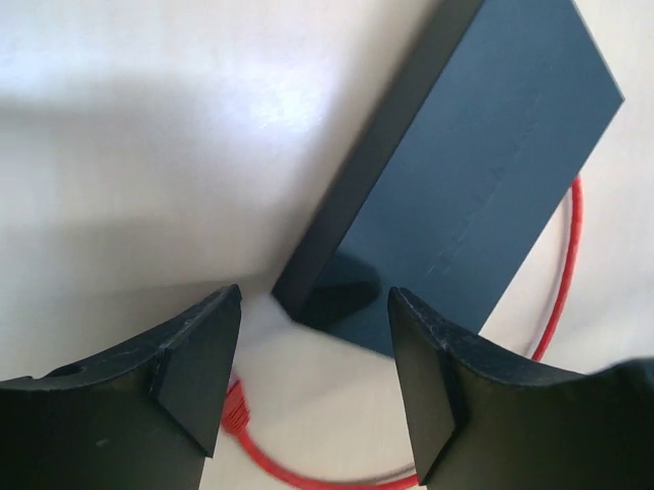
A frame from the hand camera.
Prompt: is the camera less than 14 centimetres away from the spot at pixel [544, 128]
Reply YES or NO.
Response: NO

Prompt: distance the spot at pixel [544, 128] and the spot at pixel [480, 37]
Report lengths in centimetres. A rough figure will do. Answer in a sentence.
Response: A straight line from the spot at pixel [544, 128] to the spot at pixel [480, 37] would be 6 centimetres long.

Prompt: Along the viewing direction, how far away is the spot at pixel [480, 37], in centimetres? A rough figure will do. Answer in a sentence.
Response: The estimated depth of the spot at pixel [480, 37] from the camera is 15 centimetres.

